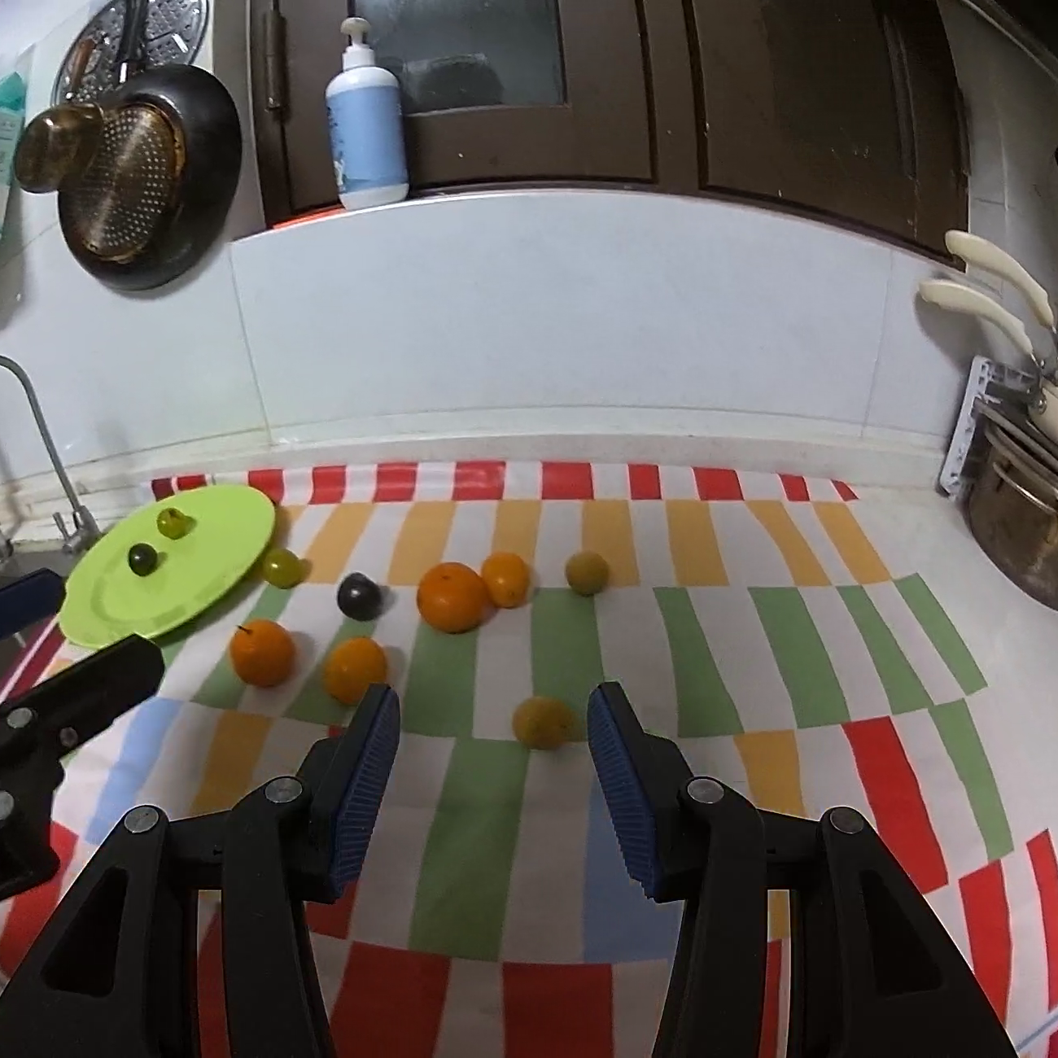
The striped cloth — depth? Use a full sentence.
Relative to the camera, the striped cloth sits at a depth of 24.8cm.
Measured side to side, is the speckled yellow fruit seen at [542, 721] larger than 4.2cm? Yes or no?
No.
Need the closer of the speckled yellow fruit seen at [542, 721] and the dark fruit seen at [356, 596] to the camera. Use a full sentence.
Looking at the speckled yellow fruit seen at [542, 721] and the dark fruit seen at [356, 596], what sits nearer the lens is the speckled yellow fruit.
